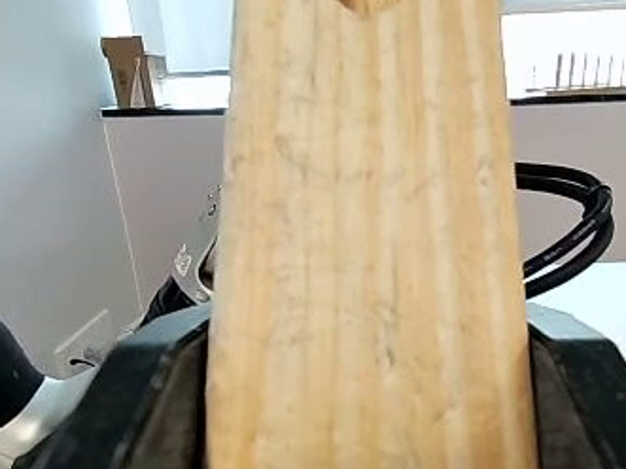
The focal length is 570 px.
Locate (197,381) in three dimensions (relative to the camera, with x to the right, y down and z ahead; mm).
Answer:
(-15, 19, 73)

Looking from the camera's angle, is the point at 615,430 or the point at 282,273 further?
the point at 282,273

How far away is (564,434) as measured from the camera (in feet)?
0.196

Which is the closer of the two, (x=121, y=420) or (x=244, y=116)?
(x=121, y=420)

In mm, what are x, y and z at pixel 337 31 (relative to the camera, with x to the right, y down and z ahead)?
(4, -30, 89)

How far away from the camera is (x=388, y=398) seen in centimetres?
6.9

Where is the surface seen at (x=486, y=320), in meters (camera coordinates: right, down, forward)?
(0.023, 0.011, 0.072)

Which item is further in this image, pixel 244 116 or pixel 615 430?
pixel 244 116

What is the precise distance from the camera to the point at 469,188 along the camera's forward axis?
0.079 m

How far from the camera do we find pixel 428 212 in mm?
78

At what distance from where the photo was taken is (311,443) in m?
0.068

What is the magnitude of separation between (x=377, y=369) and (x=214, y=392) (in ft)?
0.068

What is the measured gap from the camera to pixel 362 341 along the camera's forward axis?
0.237 feet

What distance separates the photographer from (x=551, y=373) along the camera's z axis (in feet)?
0.215

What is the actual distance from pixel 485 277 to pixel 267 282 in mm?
29

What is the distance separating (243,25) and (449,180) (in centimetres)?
3.9

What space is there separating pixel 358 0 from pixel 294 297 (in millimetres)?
50

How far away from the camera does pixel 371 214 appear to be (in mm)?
79

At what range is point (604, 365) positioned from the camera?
6.4 cm

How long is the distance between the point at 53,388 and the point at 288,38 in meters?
0.311
